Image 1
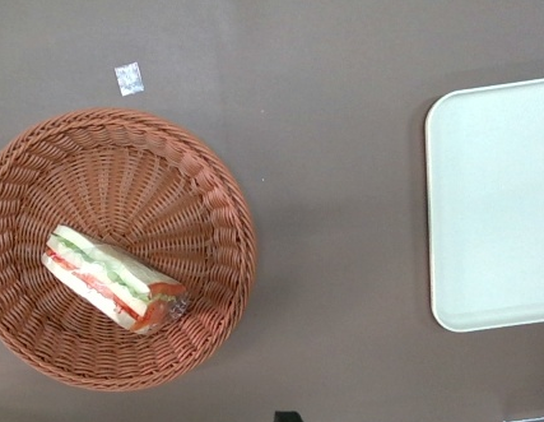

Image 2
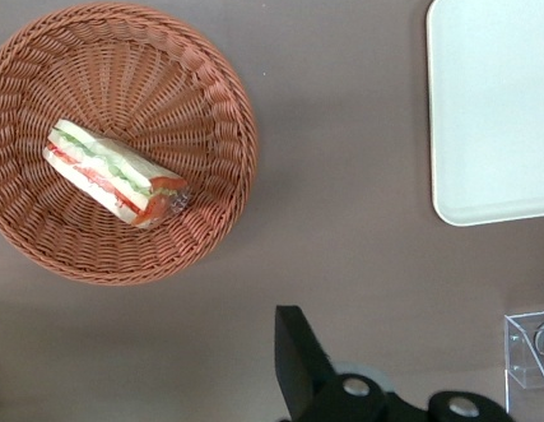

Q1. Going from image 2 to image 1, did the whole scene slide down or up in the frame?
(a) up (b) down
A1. (b) down

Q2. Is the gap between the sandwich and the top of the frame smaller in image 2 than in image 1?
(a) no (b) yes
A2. (b) yes

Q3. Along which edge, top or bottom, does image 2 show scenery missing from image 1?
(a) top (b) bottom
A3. (b) bottom

